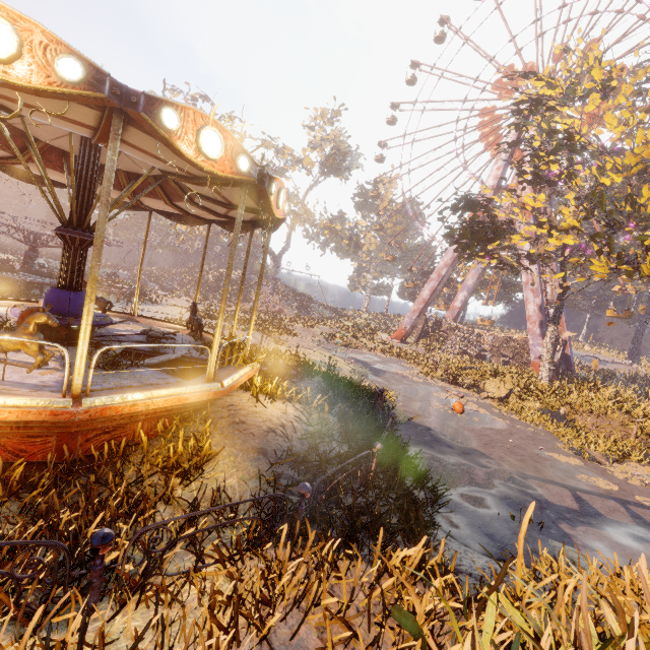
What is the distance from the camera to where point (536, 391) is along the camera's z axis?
17.6 metres

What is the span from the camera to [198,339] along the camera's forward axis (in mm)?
9258

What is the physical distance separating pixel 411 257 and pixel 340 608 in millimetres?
75808

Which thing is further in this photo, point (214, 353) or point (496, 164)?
point (496, 164)

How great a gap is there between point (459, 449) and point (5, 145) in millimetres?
13362

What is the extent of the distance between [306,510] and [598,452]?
1327cm

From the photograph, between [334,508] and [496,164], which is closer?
[334,508]

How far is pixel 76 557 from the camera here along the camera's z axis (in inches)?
117

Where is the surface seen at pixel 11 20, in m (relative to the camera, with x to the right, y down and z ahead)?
(-2.89, -2.80, 3.00)

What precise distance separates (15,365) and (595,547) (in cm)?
1061

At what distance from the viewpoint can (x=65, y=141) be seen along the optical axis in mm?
6840

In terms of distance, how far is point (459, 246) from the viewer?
21.4 m

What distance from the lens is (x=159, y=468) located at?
4246 millimetres

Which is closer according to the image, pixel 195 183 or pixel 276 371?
pixel 195 183

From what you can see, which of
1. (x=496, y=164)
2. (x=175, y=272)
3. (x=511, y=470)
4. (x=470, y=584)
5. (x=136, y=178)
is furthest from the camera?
(x=175, y=272)

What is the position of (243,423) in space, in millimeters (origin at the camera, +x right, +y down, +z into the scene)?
(-1405, 1685, 5586)

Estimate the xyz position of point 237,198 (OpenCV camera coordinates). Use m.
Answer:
(-1.73, -2.49, 6.40)

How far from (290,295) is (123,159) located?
4762 centimetres

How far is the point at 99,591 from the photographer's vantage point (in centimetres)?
262

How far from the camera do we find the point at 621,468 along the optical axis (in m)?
11.2

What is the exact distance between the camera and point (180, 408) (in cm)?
514

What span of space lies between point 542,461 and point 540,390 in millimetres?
9285

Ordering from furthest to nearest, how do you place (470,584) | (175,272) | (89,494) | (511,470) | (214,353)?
1. (175,272)
2. (511,470)
3. (214,353)
4. (470,584)
5. (89,494)
